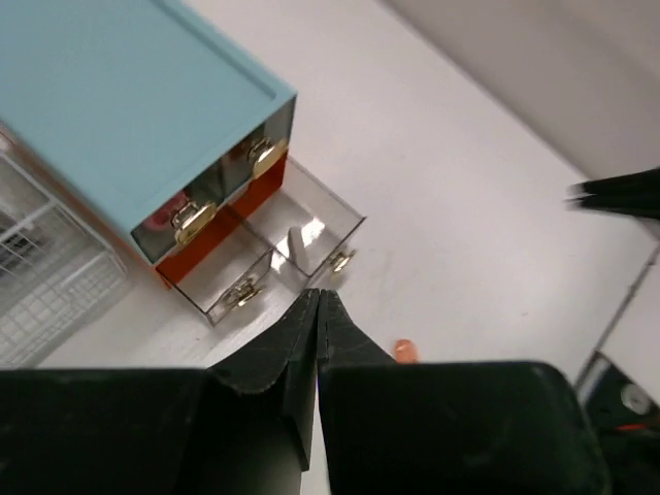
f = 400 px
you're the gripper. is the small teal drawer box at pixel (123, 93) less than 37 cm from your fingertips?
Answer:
Yes.
